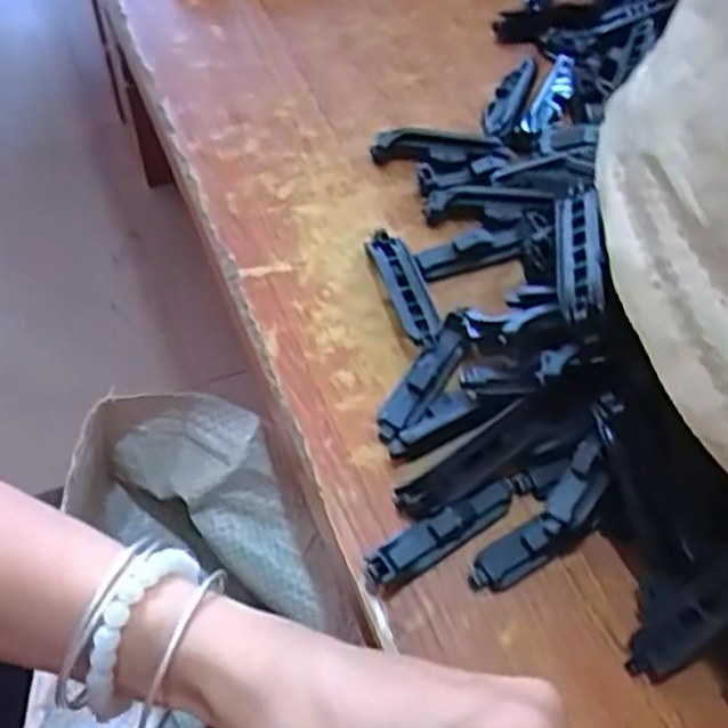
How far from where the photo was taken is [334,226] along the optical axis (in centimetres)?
41.0

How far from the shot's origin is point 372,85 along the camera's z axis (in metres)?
0.46

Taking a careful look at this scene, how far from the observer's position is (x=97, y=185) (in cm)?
109.0

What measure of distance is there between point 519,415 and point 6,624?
21.0cm

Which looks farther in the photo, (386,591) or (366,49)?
(366,49)

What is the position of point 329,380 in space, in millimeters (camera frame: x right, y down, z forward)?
(-16, 8, 364)

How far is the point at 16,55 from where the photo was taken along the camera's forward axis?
1.21 m

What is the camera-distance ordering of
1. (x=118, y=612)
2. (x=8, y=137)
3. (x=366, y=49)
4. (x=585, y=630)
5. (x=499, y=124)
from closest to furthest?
(x=118, y=612) < (x=585, y=630) < (x=499, y=124) < (x=366, y=49) < (x=8, y=137)

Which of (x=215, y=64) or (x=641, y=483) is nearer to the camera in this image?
(x=641, y=483)

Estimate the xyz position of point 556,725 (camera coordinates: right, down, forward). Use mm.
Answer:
(51, 95, 203)

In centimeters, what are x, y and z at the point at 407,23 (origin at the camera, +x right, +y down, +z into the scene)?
(2.8, -21.6, 48.9)

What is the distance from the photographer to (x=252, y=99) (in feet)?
1.46

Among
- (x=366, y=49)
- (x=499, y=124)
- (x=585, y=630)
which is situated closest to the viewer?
(x=585, y=630)

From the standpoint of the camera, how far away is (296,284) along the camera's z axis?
1.273 ft

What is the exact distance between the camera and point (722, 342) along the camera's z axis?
0.25 meters

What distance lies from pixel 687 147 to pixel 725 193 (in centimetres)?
2.9

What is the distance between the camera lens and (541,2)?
1.622 feet

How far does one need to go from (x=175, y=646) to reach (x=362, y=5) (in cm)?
41.3

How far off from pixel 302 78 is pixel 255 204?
101 mm

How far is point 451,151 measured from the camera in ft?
1.40

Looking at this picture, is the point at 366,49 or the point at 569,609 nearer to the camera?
the point at 569,609

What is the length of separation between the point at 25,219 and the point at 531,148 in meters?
0.92

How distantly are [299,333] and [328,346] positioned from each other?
1.5 cm
